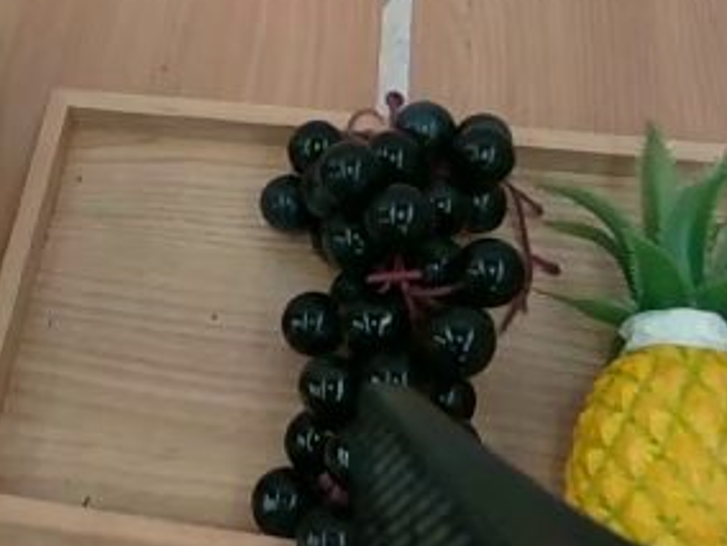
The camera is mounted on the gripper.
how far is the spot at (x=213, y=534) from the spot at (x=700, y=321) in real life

Roughly 0.152 metres

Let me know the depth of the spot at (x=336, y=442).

Roughly 0.294 metres

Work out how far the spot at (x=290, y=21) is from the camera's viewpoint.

Roughly 0.413 metres

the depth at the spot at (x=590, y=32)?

Roughly 0.416 metres

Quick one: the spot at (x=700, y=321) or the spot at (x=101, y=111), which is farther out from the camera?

The spot at (x=101, y=111)

